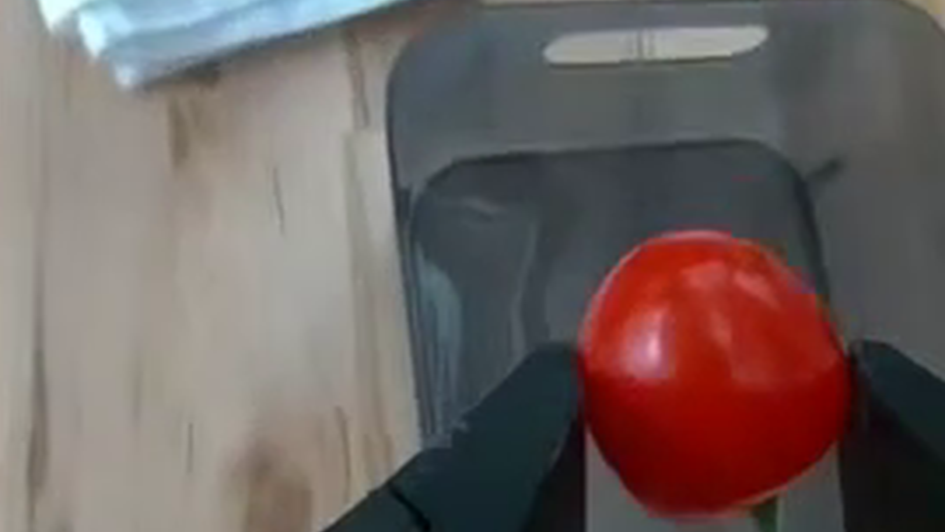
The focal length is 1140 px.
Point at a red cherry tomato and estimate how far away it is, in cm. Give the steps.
Position in the image: (708, 369)
Edges: (714, 232), (714, 516)
Size in pixels = 516 − 232 = 284 px
Physical size ≈ 2.5 cm
Depth = focal length × physical size / size in pixels = 1140 × 2.5 / 284 = 10.0 cm
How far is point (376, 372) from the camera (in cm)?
30.6
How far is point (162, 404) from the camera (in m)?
0.290
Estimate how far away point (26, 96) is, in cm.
30.3
